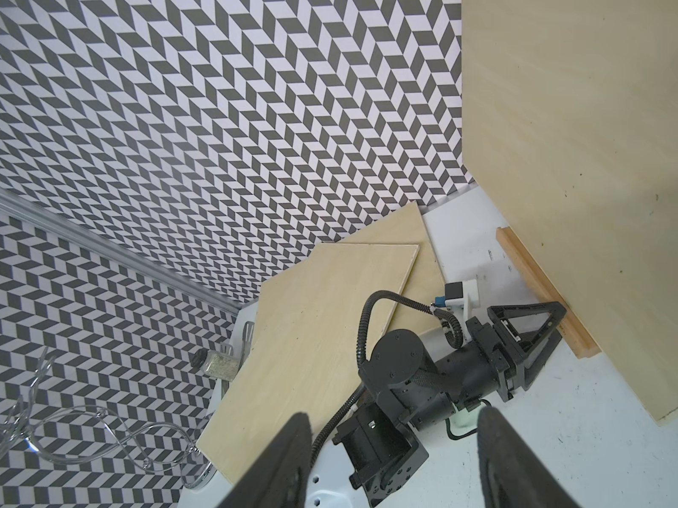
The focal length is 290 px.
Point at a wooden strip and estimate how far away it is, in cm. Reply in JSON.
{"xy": [577, 335], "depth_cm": 31.9}
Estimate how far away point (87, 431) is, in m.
0.624
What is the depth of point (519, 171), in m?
0.325
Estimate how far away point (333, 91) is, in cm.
46.8
